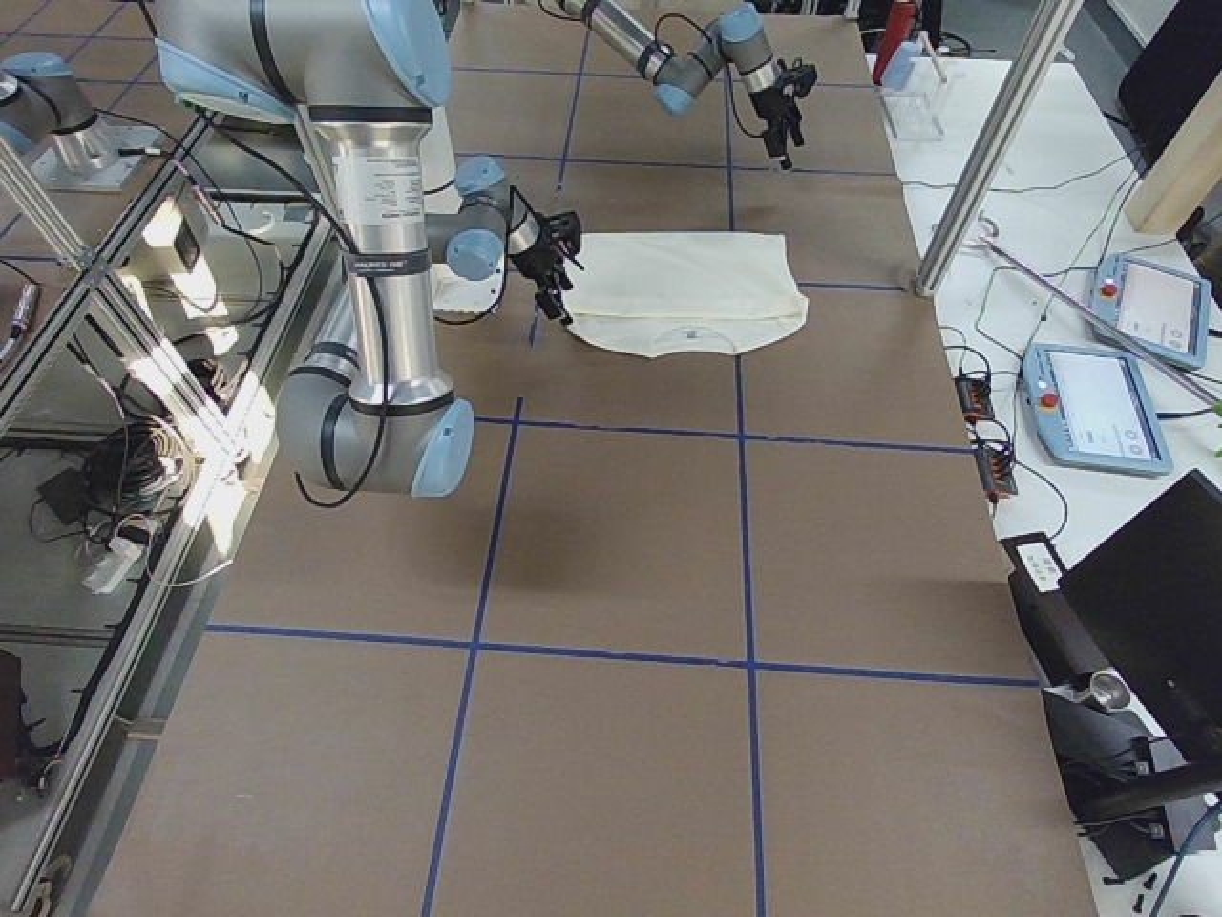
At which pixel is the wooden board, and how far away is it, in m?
(1186, 174), 1.592 m
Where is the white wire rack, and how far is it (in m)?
(913, 109), 2.007 m
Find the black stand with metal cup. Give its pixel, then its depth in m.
(1137, 805), 0.945 m
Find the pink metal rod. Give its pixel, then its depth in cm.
(1102, 318), 150.2 cm
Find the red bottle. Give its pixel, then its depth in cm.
(896, 29), 198.1 cm
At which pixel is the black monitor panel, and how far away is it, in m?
(1150, 587), 0.865 m
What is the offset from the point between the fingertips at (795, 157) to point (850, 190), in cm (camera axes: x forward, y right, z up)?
8.5, 15.1, -4.0
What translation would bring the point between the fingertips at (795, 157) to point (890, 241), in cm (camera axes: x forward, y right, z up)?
-1.2, 20.5, -18.8
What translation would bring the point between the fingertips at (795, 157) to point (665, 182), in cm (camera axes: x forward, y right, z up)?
10.5, -27.7, -1.5
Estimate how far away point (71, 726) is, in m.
1.63
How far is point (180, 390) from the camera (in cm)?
186.5
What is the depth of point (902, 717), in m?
0.96
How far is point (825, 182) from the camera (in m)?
1.66
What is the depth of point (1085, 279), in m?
1.61
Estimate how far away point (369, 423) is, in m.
0.77
